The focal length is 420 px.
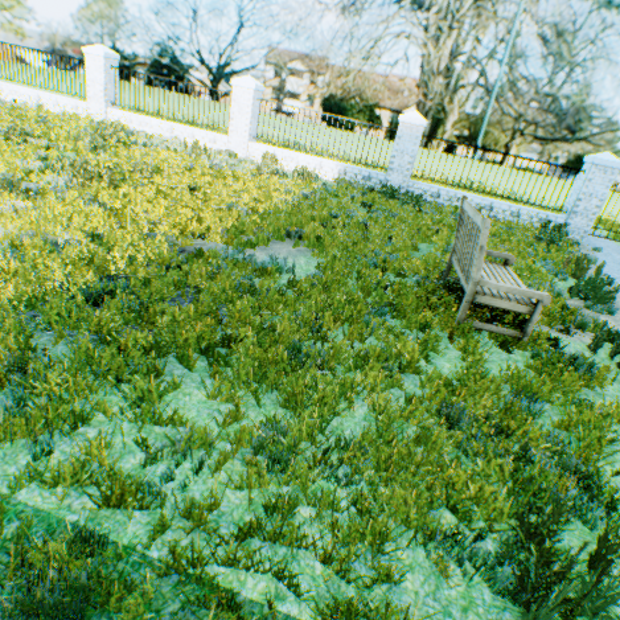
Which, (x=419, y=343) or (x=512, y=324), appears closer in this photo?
(x=419, y=343)

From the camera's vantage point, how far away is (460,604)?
2179mm

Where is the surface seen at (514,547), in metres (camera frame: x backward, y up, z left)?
(-2.36, -1.36, -1.17)

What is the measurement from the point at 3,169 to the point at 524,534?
9294mm

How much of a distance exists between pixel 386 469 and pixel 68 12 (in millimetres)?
64837

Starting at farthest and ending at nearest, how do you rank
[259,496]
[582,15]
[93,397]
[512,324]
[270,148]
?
[582,15] → [270,148] → [512,324] → [93,397] → [259,496]

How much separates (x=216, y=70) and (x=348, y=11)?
62.0 ft

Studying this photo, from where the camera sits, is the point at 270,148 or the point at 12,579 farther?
the point at 270,148

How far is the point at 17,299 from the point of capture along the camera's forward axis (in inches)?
156

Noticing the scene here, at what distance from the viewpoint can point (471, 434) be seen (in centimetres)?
324

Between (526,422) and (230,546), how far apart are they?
8.37 ft

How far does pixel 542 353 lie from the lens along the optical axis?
4.79 metres

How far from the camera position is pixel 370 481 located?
111 inches

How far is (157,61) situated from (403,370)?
63.7 m

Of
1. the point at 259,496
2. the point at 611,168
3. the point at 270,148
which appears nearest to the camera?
the point at 259,496

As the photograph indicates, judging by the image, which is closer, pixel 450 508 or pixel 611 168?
pixel 450 508

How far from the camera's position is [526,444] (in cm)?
316

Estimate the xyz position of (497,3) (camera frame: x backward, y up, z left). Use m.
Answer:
(-53.33, 38.49, -23.69)

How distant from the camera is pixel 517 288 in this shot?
4.85 m

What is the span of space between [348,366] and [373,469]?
1.28 metres

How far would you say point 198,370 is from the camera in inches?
141

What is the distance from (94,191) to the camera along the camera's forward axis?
7558 mm

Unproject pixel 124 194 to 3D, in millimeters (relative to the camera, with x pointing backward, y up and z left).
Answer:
(-7528, 2003, 3227)
